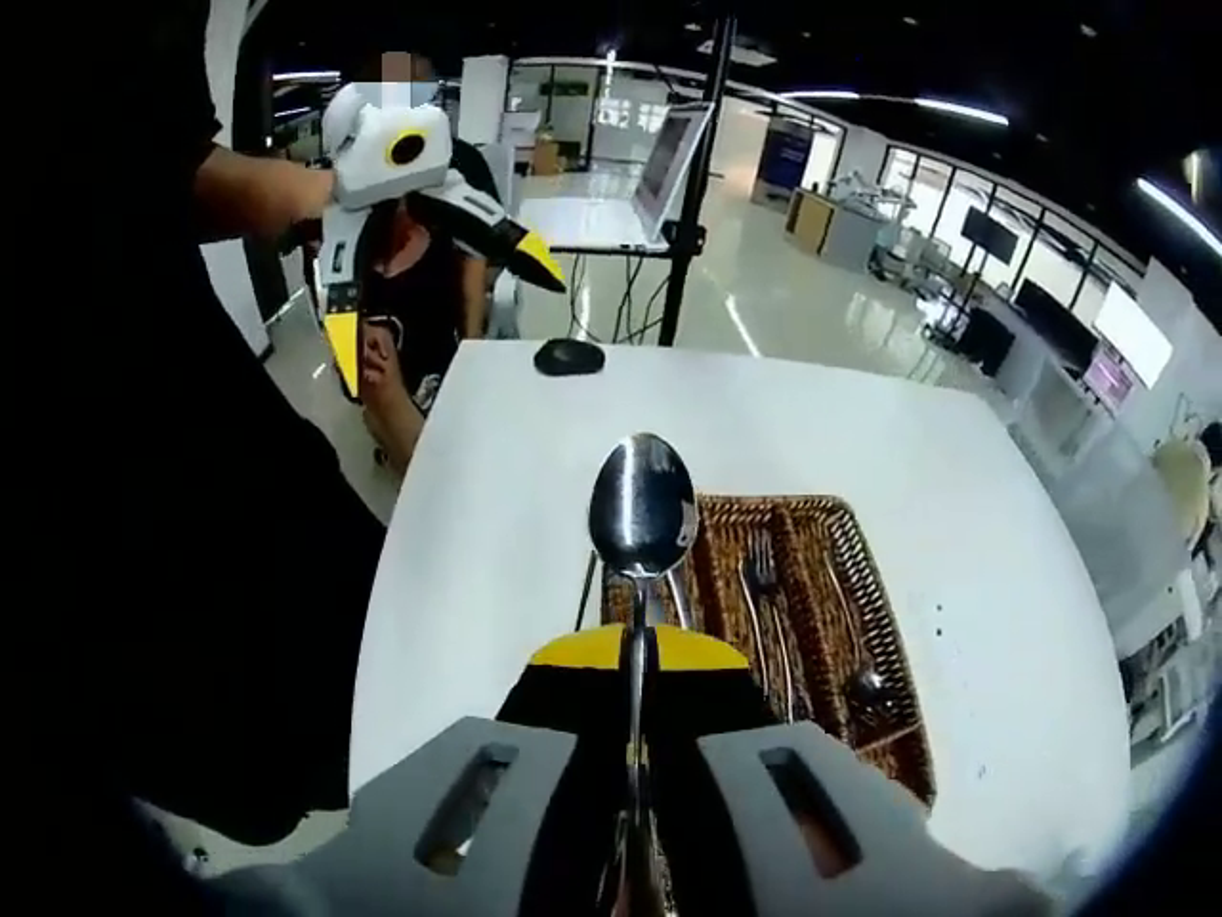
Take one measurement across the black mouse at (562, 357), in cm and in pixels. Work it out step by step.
Actual size: about 9.9 cm
Endpoints: (535, 357), (604, 357)
Size in pixels = 604 - 535 = 69 px
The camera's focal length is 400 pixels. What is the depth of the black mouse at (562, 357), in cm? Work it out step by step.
Depth = focal length * actual size / size in pixels = 400 * 9.9 / 69 = 57.4 cm
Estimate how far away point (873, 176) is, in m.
4.439
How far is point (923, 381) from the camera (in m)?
2.571
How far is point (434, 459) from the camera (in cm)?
42.1
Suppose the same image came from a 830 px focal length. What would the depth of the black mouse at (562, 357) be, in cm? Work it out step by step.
Depth = focal length * actual size / size in pixels = 830 * 9.9 / 69 = 119.1 cm
